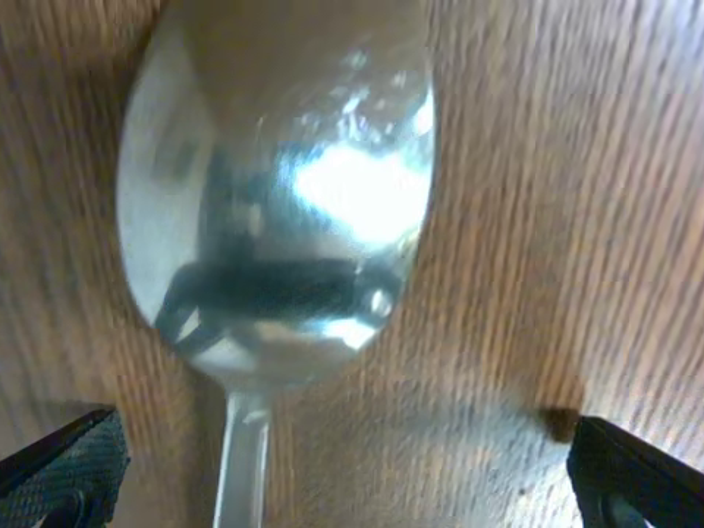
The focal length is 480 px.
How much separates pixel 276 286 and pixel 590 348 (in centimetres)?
6.0

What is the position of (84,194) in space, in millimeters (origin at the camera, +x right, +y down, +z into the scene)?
(-43, -11, 75)

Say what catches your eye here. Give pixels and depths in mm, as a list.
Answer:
- loose spoon [275,220]: 70 mm

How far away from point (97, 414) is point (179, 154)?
0.177 ft

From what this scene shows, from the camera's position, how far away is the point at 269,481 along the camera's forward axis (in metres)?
0.103

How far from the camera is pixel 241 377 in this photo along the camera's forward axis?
0.267 feet

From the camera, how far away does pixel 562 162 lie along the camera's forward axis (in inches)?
2.93

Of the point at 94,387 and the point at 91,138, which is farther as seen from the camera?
the point at 94,387

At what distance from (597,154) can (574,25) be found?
1.9 cm

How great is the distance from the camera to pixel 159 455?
100 millimetres

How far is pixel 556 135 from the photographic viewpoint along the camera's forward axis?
0.239 ft

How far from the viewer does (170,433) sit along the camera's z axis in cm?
9.7

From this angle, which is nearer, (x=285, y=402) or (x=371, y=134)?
(x=371, y=134)

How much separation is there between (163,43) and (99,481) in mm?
76

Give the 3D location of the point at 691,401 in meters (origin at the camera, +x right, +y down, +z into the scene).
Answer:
(0.067, 0.027, 0.095)

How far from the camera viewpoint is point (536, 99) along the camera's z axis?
0.231ft

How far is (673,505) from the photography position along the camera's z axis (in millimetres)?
67
